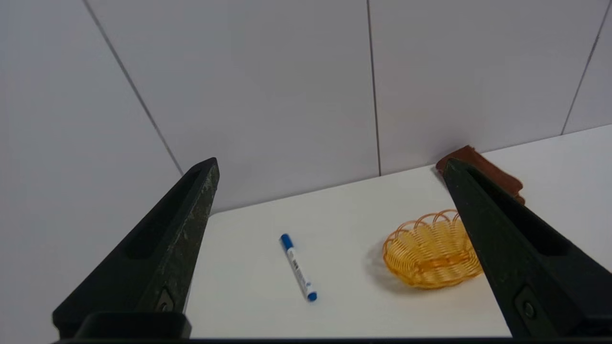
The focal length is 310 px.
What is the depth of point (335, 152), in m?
0.638
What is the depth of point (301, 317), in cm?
47.0
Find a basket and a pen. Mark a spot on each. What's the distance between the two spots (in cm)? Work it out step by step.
Basket: pixel (430, 258), depth ~ 47.4 cm
Pen: pixel (304, 283), depth ~ 49.6 cm
Offset across the image ~ 20.0 cm
Depth offset = 49.6 - 47.4 = 2.2 cm
Distance = sqrt(offset across the image**2 + depth offset**2) = sqrt(20.0**2 + 2.2**2) = 20.1 cm
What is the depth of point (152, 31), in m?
0.465
